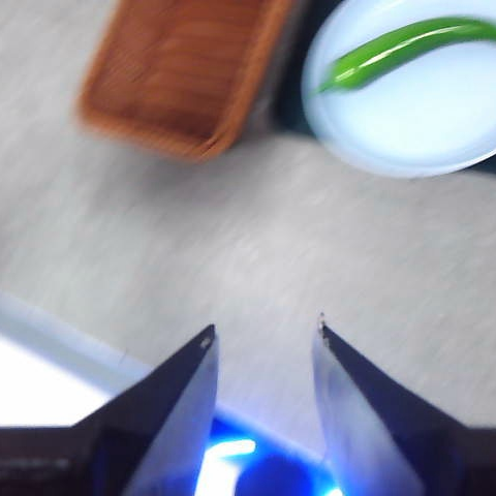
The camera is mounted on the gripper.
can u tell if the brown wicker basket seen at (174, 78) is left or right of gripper left
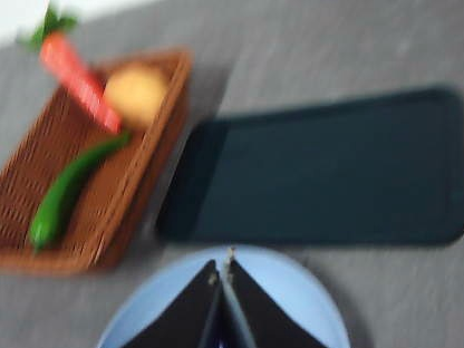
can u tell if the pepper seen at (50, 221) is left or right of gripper left
